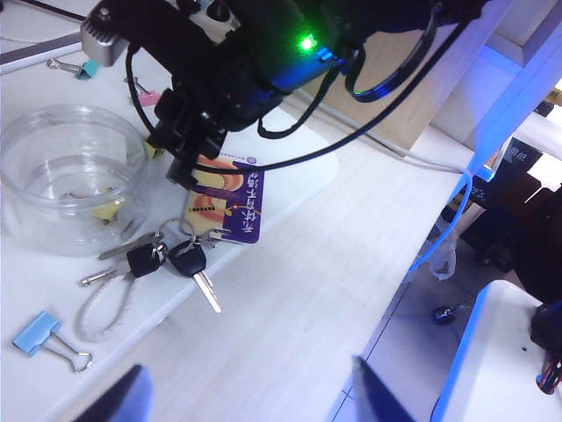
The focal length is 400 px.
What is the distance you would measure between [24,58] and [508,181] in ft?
4.307

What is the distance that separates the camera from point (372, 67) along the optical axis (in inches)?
21.55

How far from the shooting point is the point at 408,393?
1156 millimetres

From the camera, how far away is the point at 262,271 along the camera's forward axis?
417 millimetres

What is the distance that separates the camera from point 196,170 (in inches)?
15.45

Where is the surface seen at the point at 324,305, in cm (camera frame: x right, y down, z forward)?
(3.7, 9.7, 41.2)

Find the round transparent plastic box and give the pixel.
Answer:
(62,179)

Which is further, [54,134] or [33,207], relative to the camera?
[54,134]

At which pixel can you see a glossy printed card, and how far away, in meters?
(230, 199), 0.380 meters

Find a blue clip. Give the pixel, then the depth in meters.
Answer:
(36,332), 0.263 meters

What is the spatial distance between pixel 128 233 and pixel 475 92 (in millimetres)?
533

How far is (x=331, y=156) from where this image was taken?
0.468 m

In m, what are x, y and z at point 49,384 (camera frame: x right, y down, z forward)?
(-0.152, 0.110, 0.255)

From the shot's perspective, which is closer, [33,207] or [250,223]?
[33,207]

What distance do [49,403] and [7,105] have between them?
28.4 centimetres

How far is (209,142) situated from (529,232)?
4.684 ft

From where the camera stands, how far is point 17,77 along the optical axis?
40.5 cm

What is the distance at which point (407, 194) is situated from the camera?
1.810 ft

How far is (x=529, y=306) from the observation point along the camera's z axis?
18.45 inches

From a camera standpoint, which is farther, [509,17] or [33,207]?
[509,17]
